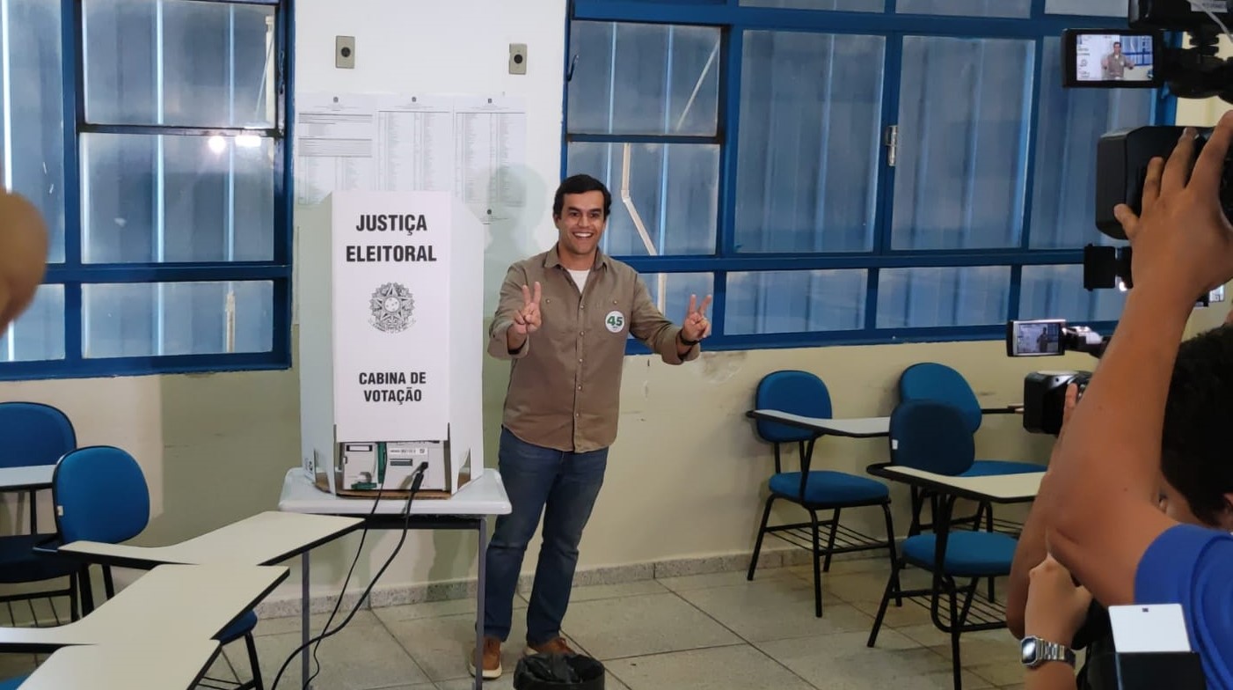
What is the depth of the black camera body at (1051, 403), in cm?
149.9
